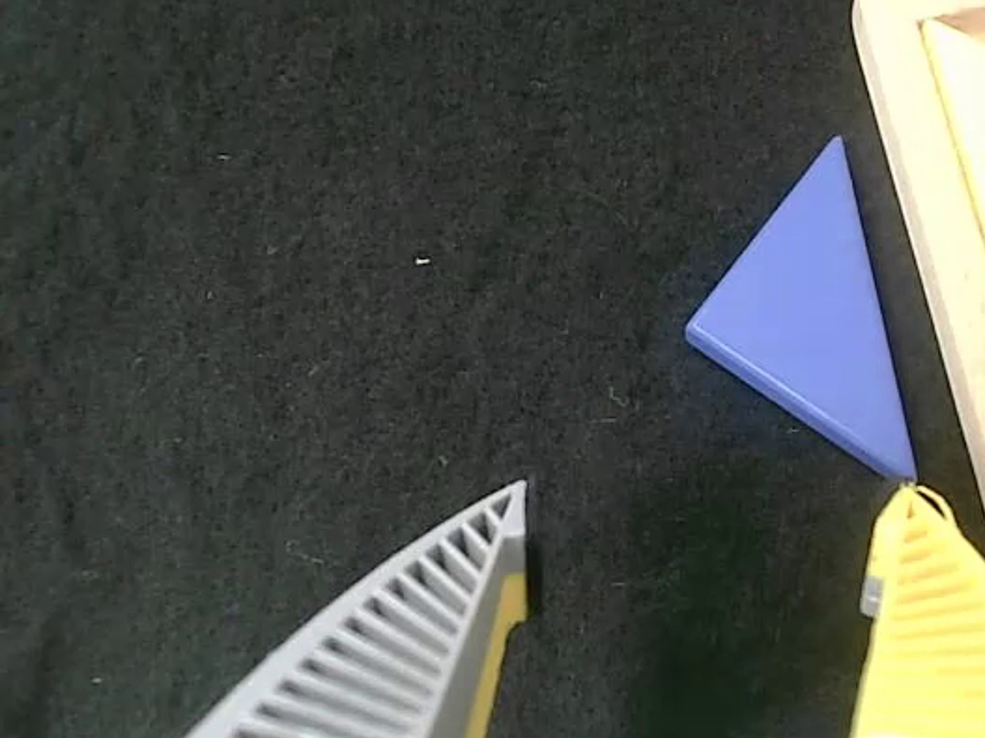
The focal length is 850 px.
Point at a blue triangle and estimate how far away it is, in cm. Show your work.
Pixel: (808, 314)
Opposite edges: (695, 349), (881, 306)
Span in the image = sqrt((881 - 695)**2 + (349 - 306)**2) = 191 px
Actual span ~ 3.3 cm
Distance from the camera = focal length * actual span / span in the image = 850 * 3.3 / 191 = 14.7 cm
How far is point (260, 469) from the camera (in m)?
0.16
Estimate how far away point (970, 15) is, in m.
0.16
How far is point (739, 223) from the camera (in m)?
0.16
